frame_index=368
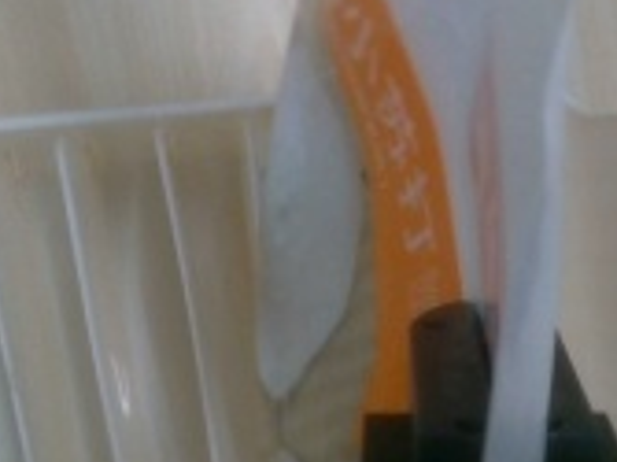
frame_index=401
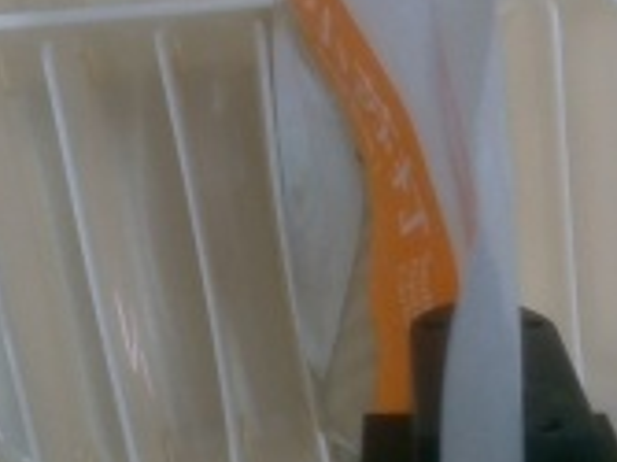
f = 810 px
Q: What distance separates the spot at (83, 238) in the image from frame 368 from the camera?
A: 29.5 cm.
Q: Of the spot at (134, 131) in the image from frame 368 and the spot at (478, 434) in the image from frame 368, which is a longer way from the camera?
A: The spot at (134, 131) in the image from frame 368.
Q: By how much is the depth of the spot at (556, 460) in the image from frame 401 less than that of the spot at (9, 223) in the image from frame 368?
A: 21.5 cm.
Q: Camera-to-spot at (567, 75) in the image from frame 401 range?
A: 28.5 cm.
